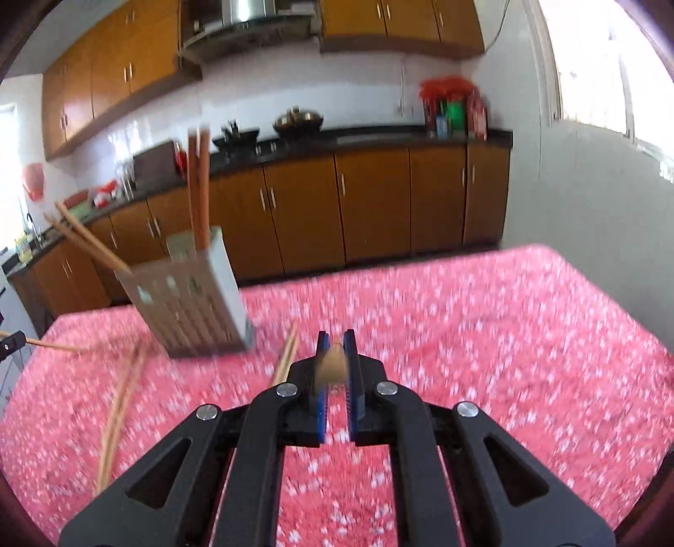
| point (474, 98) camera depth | 4.3 ft |
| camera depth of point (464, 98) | 4.6 ft |
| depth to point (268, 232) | 4.8 ft |
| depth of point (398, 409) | 0.2 ft |
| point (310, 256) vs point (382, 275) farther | point (310, 256) |
